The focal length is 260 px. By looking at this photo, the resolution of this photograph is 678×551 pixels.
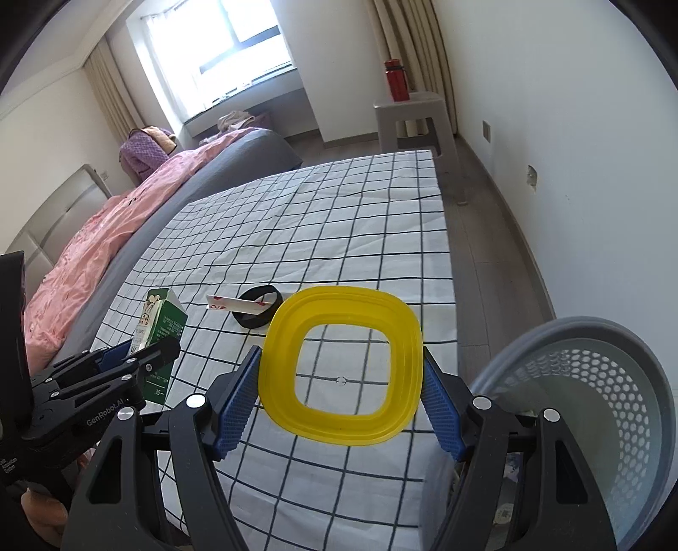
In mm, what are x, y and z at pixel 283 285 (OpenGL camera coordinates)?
(-70, -2, -317)

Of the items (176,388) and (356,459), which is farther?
(176,388)

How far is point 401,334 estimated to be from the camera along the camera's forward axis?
0.112 meters

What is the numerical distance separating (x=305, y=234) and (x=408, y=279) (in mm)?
178

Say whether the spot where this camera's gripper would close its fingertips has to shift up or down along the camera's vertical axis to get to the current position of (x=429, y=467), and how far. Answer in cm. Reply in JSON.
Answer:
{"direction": "down", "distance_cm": 8.7}

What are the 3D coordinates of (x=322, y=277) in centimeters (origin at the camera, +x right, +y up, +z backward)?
(-2.1, 0.8, -30.8)

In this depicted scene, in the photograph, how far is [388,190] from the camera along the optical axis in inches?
15.41

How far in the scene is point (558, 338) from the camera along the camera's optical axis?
0.522 ft

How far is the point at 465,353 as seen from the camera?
618mm

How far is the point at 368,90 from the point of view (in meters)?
1.503

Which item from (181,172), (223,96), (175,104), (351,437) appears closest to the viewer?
(351,437)

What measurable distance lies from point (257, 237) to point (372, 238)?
0.194m

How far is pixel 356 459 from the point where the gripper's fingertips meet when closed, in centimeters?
10.3

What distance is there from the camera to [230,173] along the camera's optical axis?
2.777 feet

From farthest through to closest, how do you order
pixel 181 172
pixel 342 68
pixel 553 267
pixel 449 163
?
pixel 342 68, pixel 449 163, pixel 181 172, pixel 553 267

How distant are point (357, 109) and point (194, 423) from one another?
2.098m

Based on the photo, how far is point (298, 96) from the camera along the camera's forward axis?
6.408ft

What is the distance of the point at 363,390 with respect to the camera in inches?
8.03

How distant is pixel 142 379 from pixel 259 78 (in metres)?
2.954

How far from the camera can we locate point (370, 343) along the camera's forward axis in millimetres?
231

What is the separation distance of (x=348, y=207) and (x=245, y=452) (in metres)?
0.357

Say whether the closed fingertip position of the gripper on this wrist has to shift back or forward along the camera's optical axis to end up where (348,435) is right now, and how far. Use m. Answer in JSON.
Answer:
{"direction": "back", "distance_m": 0.030}

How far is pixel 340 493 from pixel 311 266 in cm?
25.4

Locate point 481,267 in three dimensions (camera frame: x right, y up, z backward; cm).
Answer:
(47.0, 5.6, -77.7)

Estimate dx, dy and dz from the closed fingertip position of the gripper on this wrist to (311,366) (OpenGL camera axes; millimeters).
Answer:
(-28, -40, -103)

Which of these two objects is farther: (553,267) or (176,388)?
(553,267)
